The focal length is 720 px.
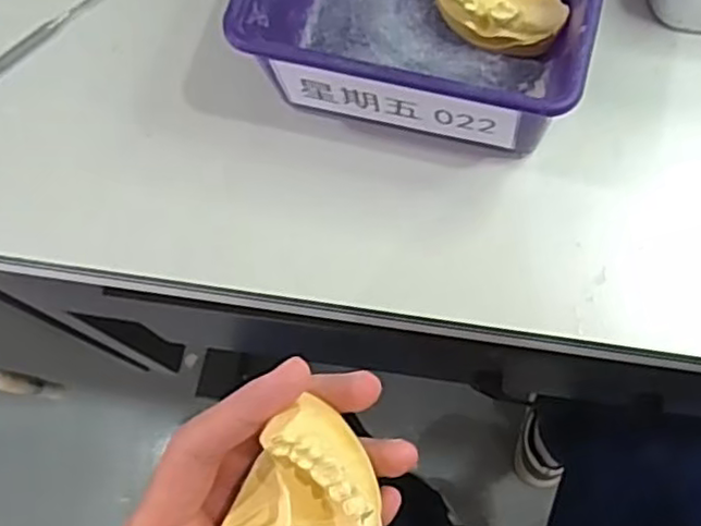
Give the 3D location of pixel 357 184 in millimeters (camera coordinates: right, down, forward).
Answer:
(5, -38, 358)

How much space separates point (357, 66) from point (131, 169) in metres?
0.139

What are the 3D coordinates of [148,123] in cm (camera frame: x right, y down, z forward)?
(-10.0, -7.0, 38.7)

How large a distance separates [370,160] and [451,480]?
2.869ft

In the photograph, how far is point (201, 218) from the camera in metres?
0.367

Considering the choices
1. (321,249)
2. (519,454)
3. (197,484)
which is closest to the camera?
(197,484)

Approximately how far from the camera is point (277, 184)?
367 millimetres

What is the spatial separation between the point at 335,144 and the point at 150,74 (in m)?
0.108

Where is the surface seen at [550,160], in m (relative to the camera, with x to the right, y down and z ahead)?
(0.102, -0.051, 0.359)

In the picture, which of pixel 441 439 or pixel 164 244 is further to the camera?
pixel 441 439

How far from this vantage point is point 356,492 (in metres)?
0.237

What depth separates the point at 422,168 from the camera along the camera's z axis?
0.354m

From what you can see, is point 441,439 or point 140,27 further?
point 441,439

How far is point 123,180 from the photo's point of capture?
0.380 metres

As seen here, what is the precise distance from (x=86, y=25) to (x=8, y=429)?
3.353 ft

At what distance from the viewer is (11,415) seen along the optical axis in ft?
4.124

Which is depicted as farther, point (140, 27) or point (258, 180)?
point (140, 27)

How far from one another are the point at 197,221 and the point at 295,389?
0.153 m

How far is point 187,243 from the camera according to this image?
0.363 m

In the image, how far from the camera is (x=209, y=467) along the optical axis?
9.63 inches

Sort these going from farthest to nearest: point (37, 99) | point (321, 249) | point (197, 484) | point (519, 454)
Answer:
1. point (519, 454)
2. point (37, 99)
3. point (321, 249)
4. point (197, 484)

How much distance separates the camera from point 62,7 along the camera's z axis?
16.39 inches
